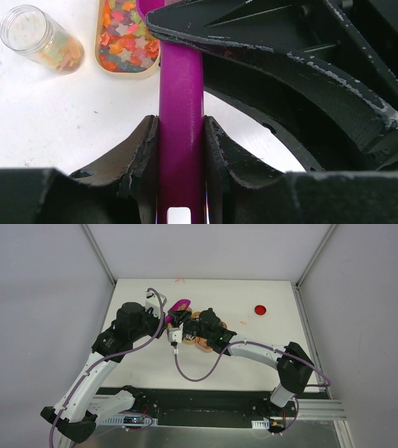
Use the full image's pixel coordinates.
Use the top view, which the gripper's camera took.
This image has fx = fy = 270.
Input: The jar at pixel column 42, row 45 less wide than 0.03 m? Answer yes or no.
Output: No.
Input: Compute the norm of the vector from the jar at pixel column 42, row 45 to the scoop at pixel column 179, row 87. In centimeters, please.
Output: I get 28.1 cm.
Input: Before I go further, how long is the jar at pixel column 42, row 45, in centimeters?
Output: I'd put the jar at pixel column 42, row 45 at 12.7 cm.
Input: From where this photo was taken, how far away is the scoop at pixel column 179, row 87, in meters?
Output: 0.131 m.
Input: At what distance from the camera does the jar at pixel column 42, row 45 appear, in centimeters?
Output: Roughly 34.2 cm.
